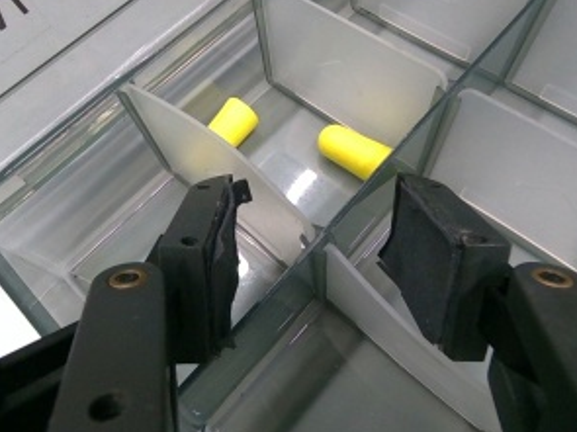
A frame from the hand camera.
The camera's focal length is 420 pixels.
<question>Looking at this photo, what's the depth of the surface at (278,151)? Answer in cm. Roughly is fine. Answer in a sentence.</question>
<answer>I'd estimate 14 cm.</answer>
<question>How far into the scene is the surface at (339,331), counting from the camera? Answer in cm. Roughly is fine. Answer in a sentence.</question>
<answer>That's 12 cm.</answer>
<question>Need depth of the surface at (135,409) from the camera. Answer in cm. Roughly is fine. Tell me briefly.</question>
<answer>About 4 cm from the camera.</answer>
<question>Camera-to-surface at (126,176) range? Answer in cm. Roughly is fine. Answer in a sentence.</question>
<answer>It's 13 cm away.</answer>
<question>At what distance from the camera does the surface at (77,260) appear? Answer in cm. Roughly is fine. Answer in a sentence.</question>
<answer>It's about 13 cm away.</answer>
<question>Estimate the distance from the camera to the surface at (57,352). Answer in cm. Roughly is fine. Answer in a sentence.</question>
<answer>The camera is 5 cm from the surface at (57,352).</answer>
